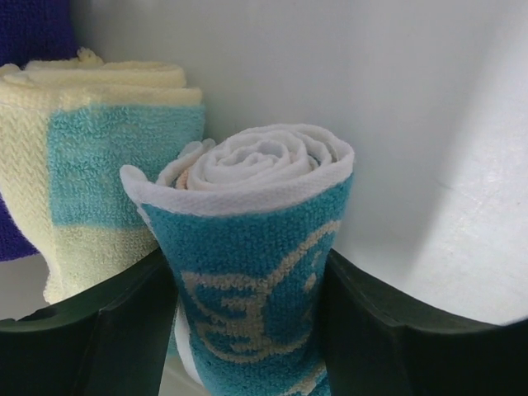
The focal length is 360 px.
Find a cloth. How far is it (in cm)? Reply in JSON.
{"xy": [87, 115], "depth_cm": 9.7}
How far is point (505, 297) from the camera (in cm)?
13.4
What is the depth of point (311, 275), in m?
0.101
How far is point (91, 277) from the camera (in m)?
0.124
